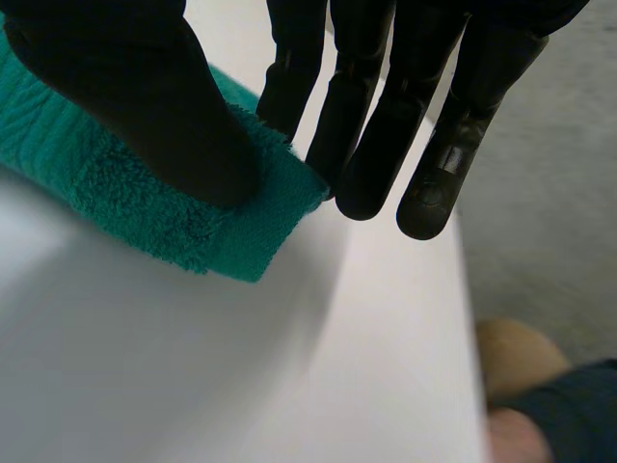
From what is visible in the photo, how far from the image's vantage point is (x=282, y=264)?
0.21 metres
